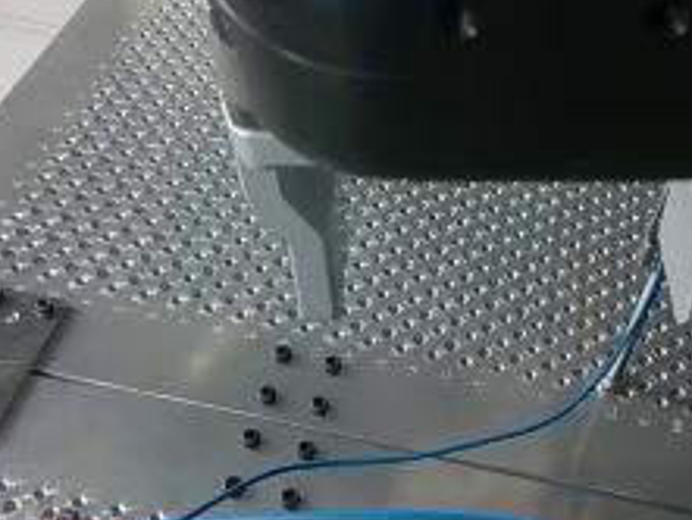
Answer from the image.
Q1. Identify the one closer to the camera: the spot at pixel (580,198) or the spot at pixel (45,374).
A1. spot at pixel (45,374)

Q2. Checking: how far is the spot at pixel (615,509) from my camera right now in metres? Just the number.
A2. 0.508

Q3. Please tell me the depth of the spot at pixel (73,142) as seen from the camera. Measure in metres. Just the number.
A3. 0.689

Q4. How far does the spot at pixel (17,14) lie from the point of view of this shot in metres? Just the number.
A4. 1.923

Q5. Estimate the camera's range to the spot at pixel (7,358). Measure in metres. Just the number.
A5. 0.553

